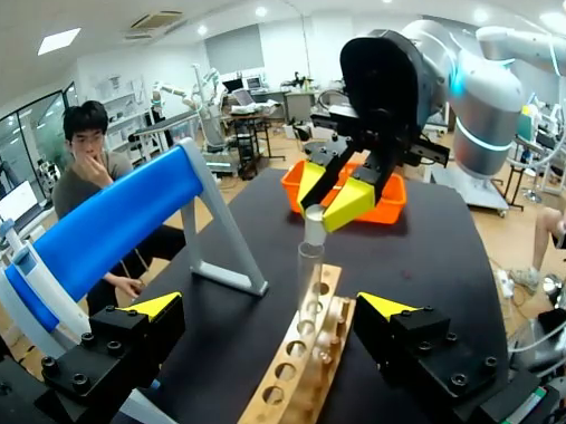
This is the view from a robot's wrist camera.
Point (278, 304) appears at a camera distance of 377 millimetres.
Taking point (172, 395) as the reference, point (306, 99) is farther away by 3384 millimetres.
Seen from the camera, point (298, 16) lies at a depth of 3900 millimetres.
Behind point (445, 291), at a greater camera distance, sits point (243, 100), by 2084 millimetres.
